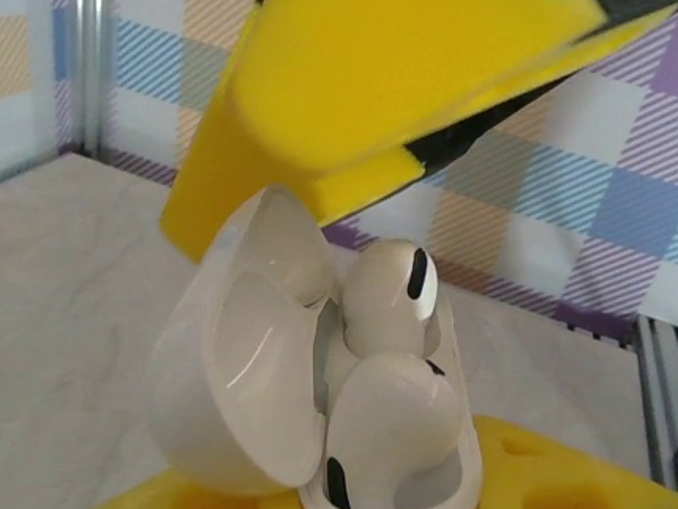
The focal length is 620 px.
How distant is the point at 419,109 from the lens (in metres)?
0.066

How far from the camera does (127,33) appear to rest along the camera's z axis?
779mm

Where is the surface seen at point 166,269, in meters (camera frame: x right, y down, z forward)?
(-0.169, 0.014, 0.627)

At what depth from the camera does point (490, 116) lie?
15.3cm

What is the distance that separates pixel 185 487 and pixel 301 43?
5.0 centimetres

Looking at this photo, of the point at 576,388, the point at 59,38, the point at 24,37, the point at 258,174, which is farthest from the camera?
the point at 59,38

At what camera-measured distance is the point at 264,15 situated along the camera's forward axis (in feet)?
0.217

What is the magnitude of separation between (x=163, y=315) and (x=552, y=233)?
0.434 m

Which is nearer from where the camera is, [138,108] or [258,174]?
[258,174]

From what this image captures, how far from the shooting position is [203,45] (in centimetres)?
75.2

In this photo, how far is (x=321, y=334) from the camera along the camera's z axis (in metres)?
0.085

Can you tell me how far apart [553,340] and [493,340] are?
0.230ft

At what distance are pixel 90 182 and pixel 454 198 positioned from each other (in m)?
0.428

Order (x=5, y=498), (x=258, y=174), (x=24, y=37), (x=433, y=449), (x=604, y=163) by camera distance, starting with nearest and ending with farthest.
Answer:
(x=433, y=449) → (x=258, y=174) → (x=5, y=498) → (x=604, y=163) → (x=24, y=37)

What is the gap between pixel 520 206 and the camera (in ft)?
2.311

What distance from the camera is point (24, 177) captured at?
2.378ft

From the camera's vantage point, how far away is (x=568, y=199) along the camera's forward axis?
683 mm

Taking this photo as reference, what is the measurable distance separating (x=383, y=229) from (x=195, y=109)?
284 millimetres

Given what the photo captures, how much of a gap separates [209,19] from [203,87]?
0.276 feet

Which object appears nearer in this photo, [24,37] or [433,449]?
[433,449]

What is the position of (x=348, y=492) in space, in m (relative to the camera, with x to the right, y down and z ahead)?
(0.001, 0.025, 0.068)

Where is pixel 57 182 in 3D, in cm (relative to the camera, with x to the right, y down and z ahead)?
(-32.2, -8.3, 73.1)
